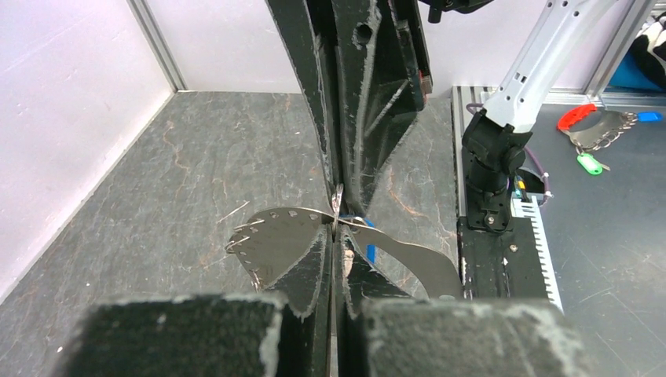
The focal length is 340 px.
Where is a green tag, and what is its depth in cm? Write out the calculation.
Position in the image: (590, 164)
Endpoints: (580, 154), (599, 173)
Apparent size = sqrt((599 - 580)^2 + (173 - 154)^2) = 27 px
Actual size: about 4.5 cm
Depth = focal length * actual size / apparent size = 340 * 4.5 / 27 = 56.7 cm
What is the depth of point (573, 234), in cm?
52.3
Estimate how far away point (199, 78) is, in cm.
91.1
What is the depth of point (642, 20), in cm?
62.3
